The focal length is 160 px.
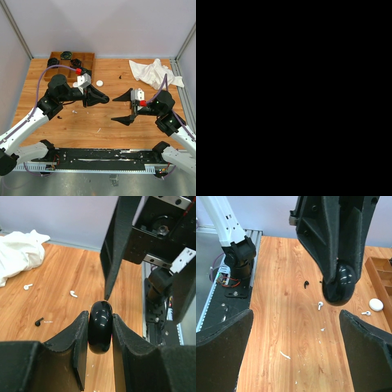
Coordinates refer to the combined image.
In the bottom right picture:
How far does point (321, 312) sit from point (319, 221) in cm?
38.2

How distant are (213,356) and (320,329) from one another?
42.0cm

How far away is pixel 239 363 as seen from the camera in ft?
0.401

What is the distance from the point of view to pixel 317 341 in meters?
0.457

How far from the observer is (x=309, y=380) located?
0.391m

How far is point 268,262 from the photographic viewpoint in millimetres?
645

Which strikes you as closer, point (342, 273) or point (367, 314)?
point (342, 273)

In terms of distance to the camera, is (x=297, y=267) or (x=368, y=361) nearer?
(x=368, y=361)

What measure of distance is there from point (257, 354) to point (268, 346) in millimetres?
34

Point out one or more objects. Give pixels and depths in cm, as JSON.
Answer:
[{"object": "wooden tray", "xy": [380, 294], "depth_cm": 57.3}, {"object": "white case", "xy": [376, 304], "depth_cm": 54.4}]

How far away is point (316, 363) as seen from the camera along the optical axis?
41.8 centimetres

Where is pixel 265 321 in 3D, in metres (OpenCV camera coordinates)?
(-0.084, 0.082, 0.479)

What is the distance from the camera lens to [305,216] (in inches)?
6.86

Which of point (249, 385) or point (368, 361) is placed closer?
point (368, 361)

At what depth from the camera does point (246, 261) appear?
486mm

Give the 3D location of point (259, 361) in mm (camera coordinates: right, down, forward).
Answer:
(-87, 172, 406)

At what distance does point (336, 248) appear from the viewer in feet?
0.485

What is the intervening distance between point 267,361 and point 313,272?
0.373 m
